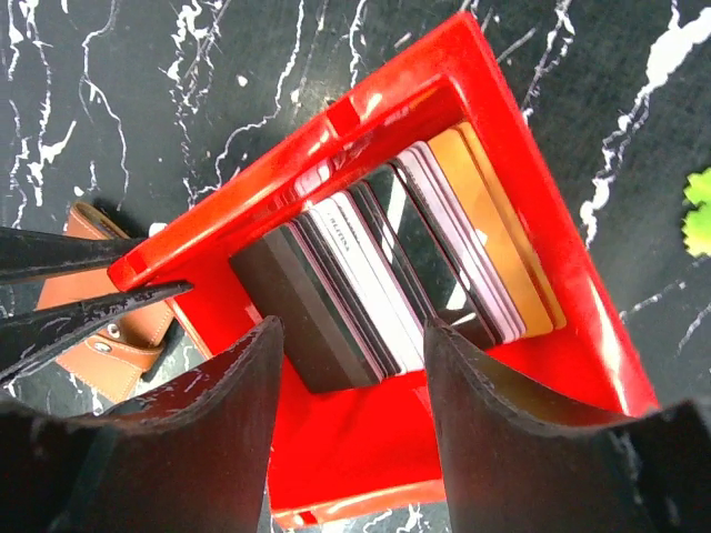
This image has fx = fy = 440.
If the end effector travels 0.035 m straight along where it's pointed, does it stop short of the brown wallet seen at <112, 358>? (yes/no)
Yes.
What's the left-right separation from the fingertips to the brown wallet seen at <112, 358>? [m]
0.146 m left.
